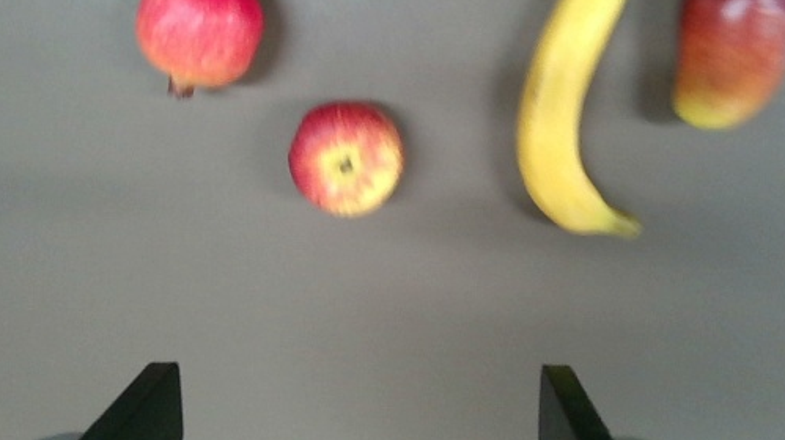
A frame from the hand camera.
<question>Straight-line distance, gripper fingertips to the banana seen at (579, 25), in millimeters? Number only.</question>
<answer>284</answer>
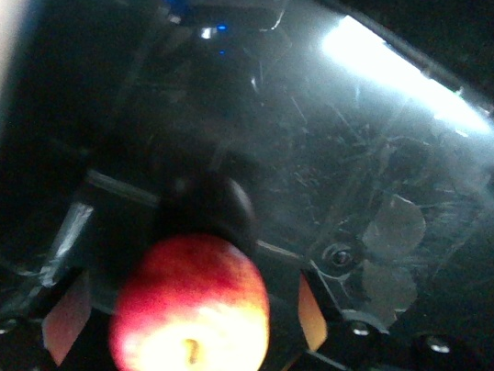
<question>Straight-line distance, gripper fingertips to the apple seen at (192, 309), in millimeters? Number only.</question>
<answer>30</answer>
